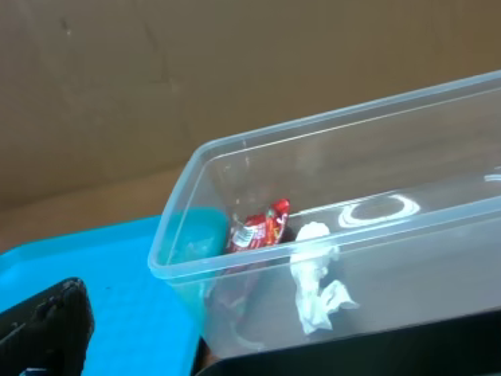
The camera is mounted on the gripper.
Input: State the distance between the gripper fingertips and the white tissue.
A. 20.5 centimetres
B. 34.2 centimetres
Output: A
